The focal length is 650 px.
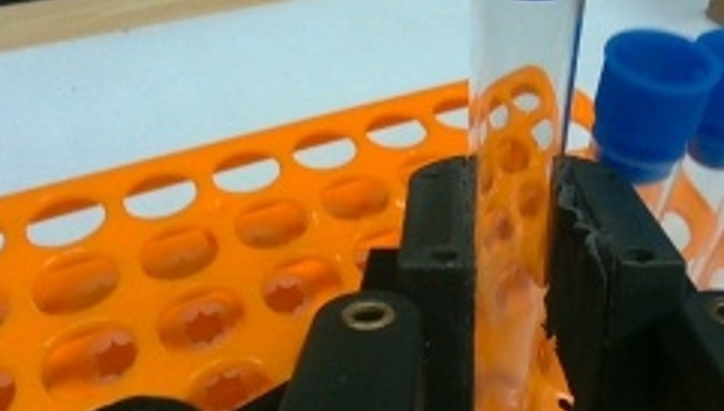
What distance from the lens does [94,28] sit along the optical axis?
38.5 centimetres

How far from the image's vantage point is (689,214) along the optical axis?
111 millimetres

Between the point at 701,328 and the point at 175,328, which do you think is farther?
the point at 175,328

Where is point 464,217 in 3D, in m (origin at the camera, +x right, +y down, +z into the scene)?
(0.014, 0.002, 0.086)

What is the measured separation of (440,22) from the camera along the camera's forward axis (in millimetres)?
344

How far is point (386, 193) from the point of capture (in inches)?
6.92

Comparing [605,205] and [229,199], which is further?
[229,199]

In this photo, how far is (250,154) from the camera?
0.622ft

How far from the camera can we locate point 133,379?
138 millimetres

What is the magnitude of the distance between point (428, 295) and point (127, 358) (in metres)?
0.09

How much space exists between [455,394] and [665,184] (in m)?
0.04

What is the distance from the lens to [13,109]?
0.968ft

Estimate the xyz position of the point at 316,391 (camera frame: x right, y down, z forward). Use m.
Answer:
(-0.004, 0.017, 0.062)

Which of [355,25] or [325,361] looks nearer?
[325,361]

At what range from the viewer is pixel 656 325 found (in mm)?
71

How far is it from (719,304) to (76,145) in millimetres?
259

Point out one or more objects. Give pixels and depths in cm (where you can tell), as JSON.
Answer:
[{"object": "clear tube", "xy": [521, 178]}, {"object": "orange rack", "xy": [40, 313], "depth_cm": 15.2}]

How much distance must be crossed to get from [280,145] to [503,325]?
11.5 cm
